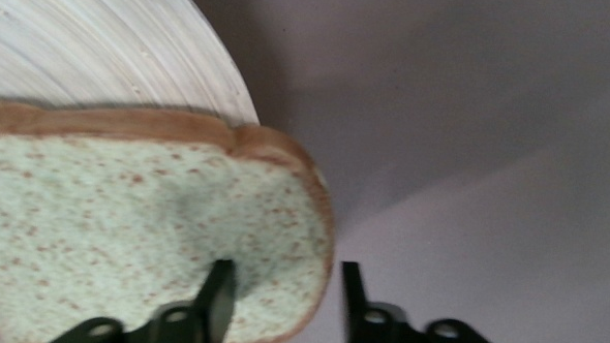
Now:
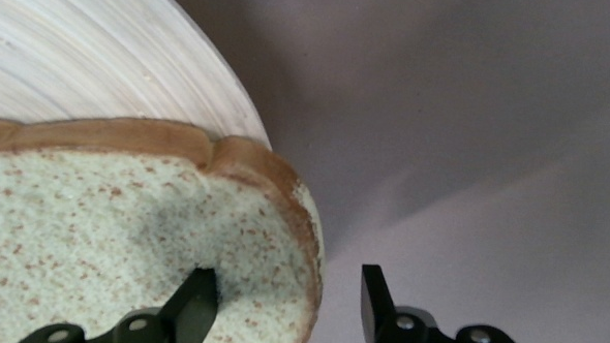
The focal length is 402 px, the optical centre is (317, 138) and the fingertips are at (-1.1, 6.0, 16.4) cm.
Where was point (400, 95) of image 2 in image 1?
[390, 83]
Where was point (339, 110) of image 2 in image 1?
[330, 96]
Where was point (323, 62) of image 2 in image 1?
[314, 49]
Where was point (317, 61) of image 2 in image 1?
[311, 51]
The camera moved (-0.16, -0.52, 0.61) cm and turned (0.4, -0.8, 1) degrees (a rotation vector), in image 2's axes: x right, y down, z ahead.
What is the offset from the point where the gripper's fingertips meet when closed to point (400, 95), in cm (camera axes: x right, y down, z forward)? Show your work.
In image 1: (390, 83)
Lens distortion: small
Without the rotation = (390, 83) rotated by (-0.4, 0.8, -1) degrees = (395, 84)
Disparity in y = 84 - 95 = -11 px
Pixels from centre = 84 - 138 = -54 px
Depth = (focal length * move down - pixels from centre * move ahead) / disparity = (402 * (-0.52) - (-54) * 0.61) / (-11) = (-209.04 - (-32.94)) / (-11) = -176.1 / (-11) = 16.0 cm
Right of the camera = (x - centre x) * depth / focal length = (400 - 317) * 16.0 / 402 = 3.3 cm
Down from the camera = (y - centre y) * depth / focal length = (95 - 138) * 16.0 / 402 = -1.7 cm
From the fingertips = (right, down, depth) - fingertips = (3.3, -1.7, 16.0) - (-1.1, 6.0, 16.4) = (4.4, -7.7, -0.4) cm
Would the fingertips close on that exact spot? no
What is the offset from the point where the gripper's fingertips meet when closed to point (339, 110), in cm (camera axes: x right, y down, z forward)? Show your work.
In image 1: (330, 96)
Lens distortion: small
Without the rotation = (330, 96) rotated by (-0.4, 0.8, -1) degrees = (335, 99)
Disparity in y = 99 - 110 = -11 px
Pixels from centre = 99 - 138 = -39 px
Depth = (focal length * move down - pixels from centre * move ahead) / disparity = (402 * (-0.52) - (-39) * 0.61) / (-11) = (-209.04 - (-23.79)) / (-11) = -185.25 / (-11) = 16.8 cm
Right of the camera = (x - centre x) * depth / focal length = (339 - 317) * 16.8 / 402 = 0.9 cm
Down from the camera = (y - centre y) * depth / focal length = (110 - 138) * 16.8 / 402 = -1.2 cm
From the fingertips = (right, down, depth) - fingertips = (0.9, -1.2, 16.8) - (-1.1, 6.0, 16.4) = (2.0, -7.2, 0.4) cm
Would the fingertips close on that exact spot? no
